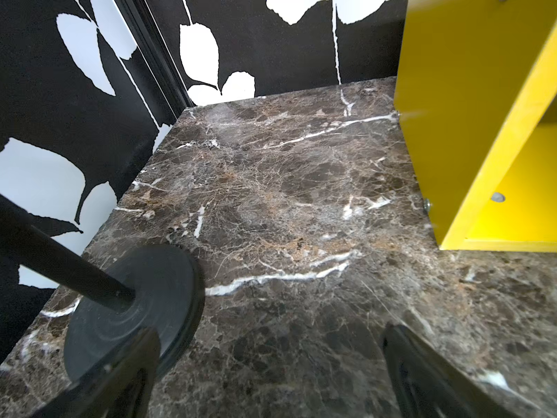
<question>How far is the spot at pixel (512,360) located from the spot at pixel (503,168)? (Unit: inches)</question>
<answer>Best guess: 3.8 in.</answer>
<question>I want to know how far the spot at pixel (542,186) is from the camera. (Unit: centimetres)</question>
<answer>It's roughly 18.1 cm from the lens.</answer>
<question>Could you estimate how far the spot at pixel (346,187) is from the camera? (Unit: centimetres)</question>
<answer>I'd say 23.1 cm.</answer>
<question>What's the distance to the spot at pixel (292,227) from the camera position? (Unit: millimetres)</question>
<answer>215 mm.</answer>
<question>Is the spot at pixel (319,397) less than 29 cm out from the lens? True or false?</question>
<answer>true</answer>
